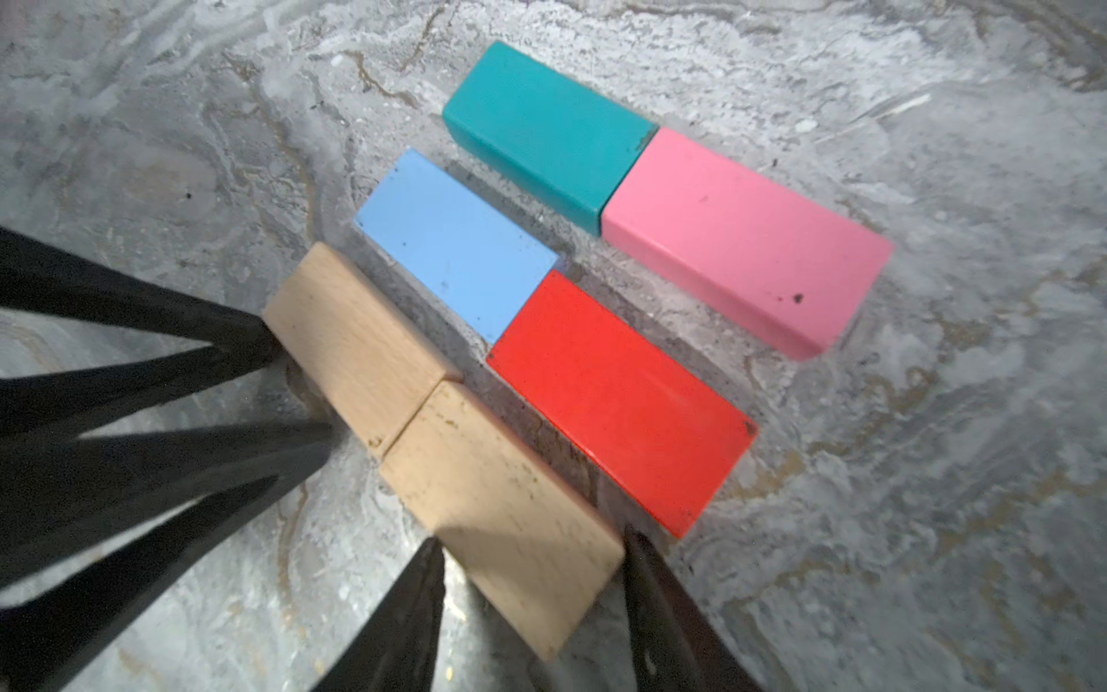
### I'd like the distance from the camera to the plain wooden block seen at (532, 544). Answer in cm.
approximately 10.0 centimetres

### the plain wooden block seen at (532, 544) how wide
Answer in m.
approximately 0.033 metres

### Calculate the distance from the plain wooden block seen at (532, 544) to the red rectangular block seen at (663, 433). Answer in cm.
approximately 4.4 centimetres

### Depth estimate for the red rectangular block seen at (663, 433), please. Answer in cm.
approximately 8.7 centimetres

